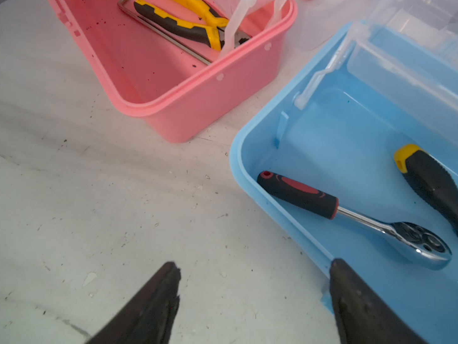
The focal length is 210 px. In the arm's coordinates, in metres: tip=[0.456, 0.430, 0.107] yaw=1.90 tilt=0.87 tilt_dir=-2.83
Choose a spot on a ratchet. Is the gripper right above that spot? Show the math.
Ratchet: pixel (355, 218)
Spot straight below the gripper: (251, 263)
Offset right in the picture ≈ 0.086 m
Offset up in the picture ≈ 0.032 m
Picture right, in the arm's axes = (cos(yaw), sin(yaw)) = (cos(1.90), sin(1.90)) = (-0.323, 0.946)
Picture up, in the arm's axes = (-sin(yaw), cos(yaw)) = (-0.946, -0.323)
Move = offset right * picture right + offset up * picture up = 0.086 * (-0.323, 0.946) + 0.032 * (-0.946, -0.323) = (-0.058, 0.071) m
Goal = tip + move = (0.456, 0.430) + (-0.058, 0.071) = (0.398, 0.501) m
Length of the move = sqrt((-0.058)^2 + 0.071^2) = 0.092 m
Lined up (within 0.02 m)? 0.092 >= 0.02, so no
